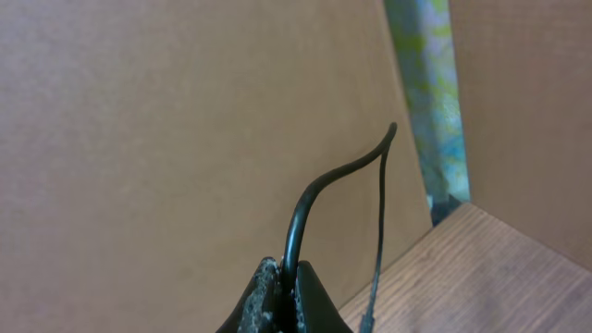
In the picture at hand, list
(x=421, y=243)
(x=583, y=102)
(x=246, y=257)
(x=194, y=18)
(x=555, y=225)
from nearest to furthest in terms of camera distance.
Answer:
(x=194, y=18), (x=583, y=102), (x=246, y=257), (x=555, y=225), (x=421, y=243)

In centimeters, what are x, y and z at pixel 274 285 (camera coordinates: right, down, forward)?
(-0.5, 3.0, 7.3)

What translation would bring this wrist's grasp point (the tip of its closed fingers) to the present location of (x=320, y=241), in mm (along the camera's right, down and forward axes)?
(34, 60, 276)

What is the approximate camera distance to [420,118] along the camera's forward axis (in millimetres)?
372

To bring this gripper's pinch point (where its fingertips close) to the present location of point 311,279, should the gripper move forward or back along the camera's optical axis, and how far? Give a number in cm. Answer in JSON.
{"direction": "back", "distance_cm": 1.8}

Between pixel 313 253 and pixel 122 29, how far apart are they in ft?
0.986

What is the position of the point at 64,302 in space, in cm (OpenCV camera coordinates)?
(-19.9, 11.9, 25.8)

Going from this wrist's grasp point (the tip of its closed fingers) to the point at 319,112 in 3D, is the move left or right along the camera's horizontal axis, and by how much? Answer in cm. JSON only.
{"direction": "right", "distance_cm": 2.6}

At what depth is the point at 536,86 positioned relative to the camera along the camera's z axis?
26.8 centimetres

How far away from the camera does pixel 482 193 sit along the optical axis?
0.438m

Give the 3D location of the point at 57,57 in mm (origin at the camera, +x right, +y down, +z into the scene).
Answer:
(-150, -69, 190)

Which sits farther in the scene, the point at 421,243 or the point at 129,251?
the point at 421,243

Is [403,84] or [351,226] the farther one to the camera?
[351,226]

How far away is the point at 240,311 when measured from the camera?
6.3cm

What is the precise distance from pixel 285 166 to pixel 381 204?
0.533 ft

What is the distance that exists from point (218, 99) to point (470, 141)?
32.9cm

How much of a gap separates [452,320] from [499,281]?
79 millimetres

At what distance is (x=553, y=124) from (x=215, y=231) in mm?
337

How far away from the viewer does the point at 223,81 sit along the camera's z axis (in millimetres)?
241

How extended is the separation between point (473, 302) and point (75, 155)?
46.1 centimetres

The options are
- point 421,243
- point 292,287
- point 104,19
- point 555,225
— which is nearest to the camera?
point 292,287

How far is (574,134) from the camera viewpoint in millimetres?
267

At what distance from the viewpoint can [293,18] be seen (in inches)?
9.52

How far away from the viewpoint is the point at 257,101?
26.0 cm

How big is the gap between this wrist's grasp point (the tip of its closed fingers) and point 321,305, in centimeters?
3.1

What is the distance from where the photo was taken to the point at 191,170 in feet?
0.856

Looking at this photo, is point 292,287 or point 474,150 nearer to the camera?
point 292,287
